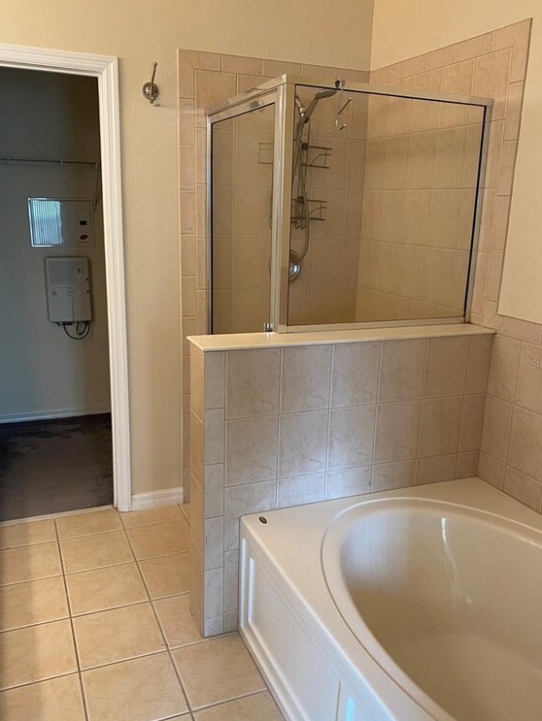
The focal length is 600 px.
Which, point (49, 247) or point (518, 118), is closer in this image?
point (518, 118)

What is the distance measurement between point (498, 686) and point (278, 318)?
1.40 metres

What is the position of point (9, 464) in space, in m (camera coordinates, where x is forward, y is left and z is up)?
(3.55, 1.56, -0.62)

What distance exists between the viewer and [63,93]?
12.7 feet

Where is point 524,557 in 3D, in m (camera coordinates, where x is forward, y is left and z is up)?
(2.01, -0.85, -0.66)

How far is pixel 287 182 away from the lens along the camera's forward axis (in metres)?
2.23

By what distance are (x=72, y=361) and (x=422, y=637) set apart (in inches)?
123

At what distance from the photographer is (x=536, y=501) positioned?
218 centimetres

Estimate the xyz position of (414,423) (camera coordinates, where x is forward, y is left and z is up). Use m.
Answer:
(2.30, -0.55, -0.24)

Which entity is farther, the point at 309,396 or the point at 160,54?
the point at 160,54

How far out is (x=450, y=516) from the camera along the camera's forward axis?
7.10 ft

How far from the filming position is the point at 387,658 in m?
1.47

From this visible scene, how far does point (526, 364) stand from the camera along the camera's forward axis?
7.18 ft

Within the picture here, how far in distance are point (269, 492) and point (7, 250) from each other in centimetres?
279

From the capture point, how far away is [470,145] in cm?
236

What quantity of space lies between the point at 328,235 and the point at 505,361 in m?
0.94

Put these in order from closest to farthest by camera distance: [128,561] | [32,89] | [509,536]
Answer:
[509,536]
[128,561]
[32,89]

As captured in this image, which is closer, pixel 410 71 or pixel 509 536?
pixel 509 536

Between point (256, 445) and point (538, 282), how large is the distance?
114 cm

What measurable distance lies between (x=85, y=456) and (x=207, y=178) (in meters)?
1.88

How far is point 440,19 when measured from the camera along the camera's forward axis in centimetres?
250

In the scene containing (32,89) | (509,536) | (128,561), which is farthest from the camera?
(32,89)

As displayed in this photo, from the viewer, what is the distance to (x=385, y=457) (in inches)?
89.9
